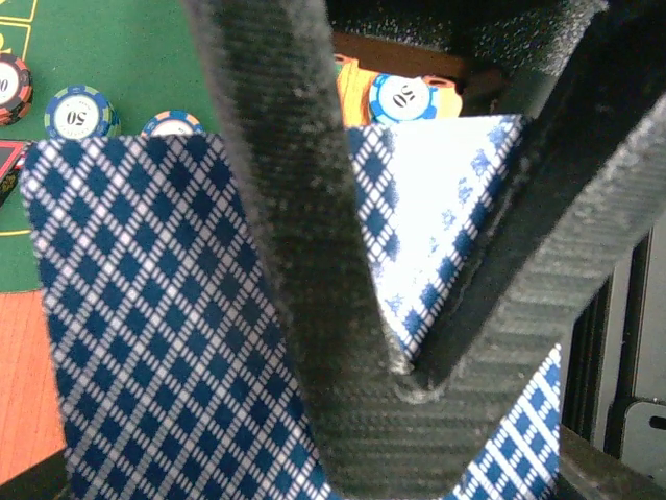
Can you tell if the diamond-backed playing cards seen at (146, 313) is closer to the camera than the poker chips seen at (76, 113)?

Yep.

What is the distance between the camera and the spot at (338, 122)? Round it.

~4 cm.

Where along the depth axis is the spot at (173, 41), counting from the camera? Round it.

~25 cm.

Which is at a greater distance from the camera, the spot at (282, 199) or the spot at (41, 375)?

The spot at (41, 375).

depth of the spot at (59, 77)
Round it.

~26 cm.

